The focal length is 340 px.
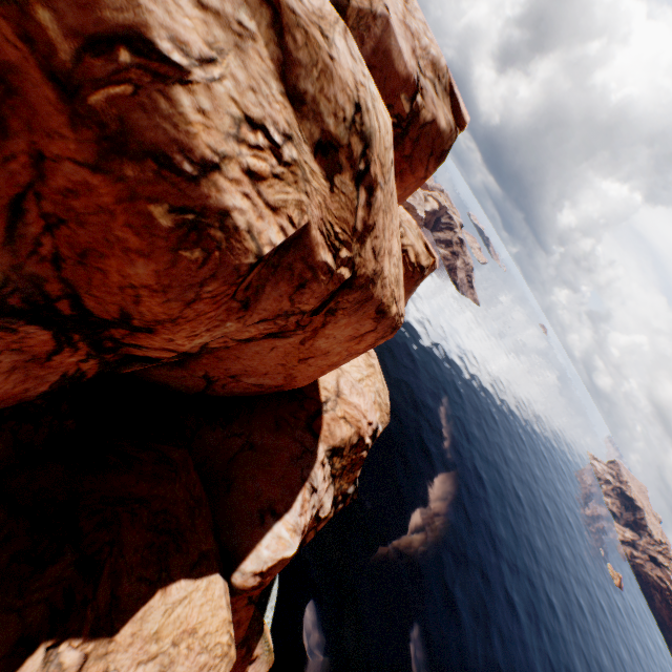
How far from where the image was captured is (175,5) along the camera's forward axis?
485 cm

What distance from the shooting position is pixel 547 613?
208ft

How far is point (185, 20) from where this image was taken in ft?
16.3

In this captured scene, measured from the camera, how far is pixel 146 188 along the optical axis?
4930 millimetres

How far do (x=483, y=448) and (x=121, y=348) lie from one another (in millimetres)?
82677

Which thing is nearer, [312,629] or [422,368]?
[312,629]

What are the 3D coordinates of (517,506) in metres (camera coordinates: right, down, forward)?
(40.94, 38.56, 75.94)

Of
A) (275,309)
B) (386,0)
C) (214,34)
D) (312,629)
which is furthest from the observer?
(312,629)

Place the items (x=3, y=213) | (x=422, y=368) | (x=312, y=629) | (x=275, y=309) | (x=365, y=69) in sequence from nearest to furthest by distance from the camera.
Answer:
1. (x=3, y=213)
2. (x=275, y=309)
3. (x=365, y=69)
4. (x=312, y=629)
5. (x=422, y=368)

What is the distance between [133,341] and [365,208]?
702cm

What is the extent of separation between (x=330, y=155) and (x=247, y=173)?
9.72 feet

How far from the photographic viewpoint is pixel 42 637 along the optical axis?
6.93 m

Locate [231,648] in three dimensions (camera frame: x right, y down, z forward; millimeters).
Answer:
(-3875, 11585, 12461)

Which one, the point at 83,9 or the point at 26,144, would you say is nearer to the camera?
the point at 83,9

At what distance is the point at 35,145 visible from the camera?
4504 millimetres

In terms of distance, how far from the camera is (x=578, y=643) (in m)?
67.9

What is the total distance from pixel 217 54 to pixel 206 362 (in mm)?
9323

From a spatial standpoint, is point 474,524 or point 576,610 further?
point 576,610

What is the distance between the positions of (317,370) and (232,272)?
1028 cm

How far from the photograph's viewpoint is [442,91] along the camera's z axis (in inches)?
631

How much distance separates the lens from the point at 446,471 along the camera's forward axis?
58.8 m

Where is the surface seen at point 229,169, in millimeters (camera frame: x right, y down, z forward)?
(-1795, -2804, 5660)

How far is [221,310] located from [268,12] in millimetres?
5727
